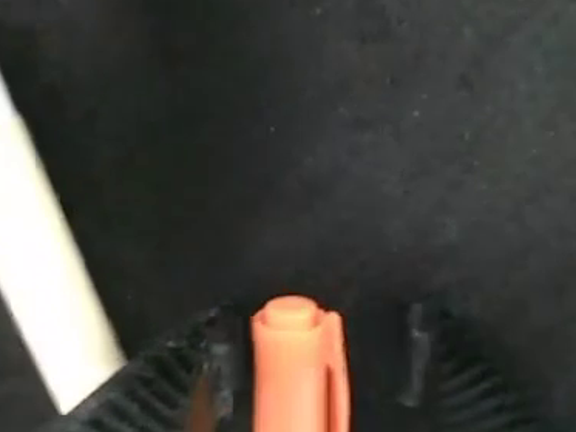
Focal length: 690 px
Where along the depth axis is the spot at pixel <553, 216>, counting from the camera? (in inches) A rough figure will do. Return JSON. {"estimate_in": 4}
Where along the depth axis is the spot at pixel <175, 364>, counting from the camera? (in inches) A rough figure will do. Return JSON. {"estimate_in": 4}
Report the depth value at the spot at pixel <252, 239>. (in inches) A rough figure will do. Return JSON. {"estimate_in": 4}
